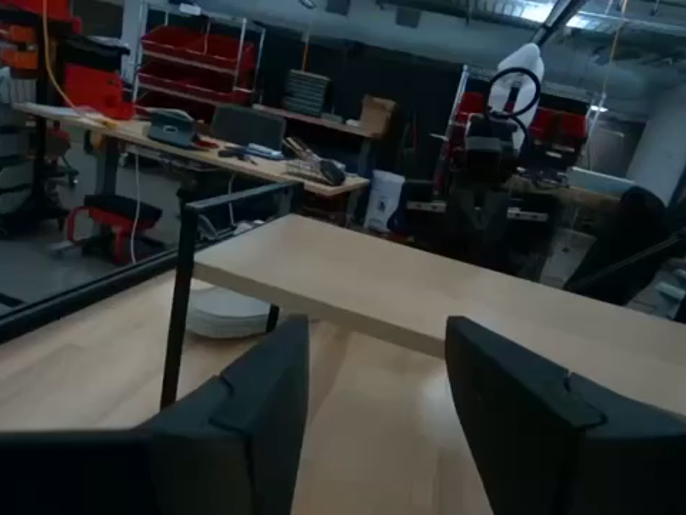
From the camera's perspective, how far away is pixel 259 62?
4140 mm

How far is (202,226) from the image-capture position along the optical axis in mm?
300

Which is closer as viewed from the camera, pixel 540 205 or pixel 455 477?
pixel 455 477

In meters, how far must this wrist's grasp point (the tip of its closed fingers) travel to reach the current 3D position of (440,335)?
0.163

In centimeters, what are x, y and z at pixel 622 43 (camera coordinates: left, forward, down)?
(-214.1, 355.5, -163.9)

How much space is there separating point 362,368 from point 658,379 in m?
0.285

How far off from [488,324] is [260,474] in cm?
25.5

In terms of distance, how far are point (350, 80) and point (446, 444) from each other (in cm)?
400.8

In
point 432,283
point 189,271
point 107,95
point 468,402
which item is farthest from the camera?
point 107,95

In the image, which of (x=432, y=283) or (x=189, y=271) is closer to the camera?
(x=189, y=271)

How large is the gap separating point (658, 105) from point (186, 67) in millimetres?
3831

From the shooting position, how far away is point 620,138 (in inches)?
145.60

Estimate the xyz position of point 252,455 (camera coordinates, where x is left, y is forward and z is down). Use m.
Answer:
(0.012, 0.060, 0.026)

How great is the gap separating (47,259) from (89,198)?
16.75 inches

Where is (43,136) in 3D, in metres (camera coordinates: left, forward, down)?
(1.788, 2.723, -0.721)

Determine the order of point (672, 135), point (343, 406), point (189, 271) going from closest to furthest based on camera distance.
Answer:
point (189, 271), point (343, 406), point (672, 135)

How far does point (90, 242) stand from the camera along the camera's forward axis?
8.811 ft

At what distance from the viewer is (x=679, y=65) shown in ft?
11.420

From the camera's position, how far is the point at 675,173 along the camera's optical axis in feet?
11.632

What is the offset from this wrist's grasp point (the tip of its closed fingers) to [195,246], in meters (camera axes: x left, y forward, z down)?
(0.099, 0.173, -0.027)

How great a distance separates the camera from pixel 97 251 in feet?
9.025

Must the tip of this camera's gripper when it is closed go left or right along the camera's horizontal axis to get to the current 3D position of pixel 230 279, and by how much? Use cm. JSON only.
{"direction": "left", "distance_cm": 7.7}

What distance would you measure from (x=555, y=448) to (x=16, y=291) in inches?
102.57

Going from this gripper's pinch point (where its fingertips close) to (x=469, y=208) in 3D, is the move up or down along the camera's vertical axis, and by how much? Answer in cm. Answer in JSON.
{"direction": "up", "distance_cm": 7.7}

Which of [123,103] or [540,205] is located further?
[123,103]

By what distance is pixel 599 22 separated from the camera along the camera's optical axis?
11.728ft

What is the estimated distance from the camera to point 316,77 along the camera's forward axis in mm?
4038
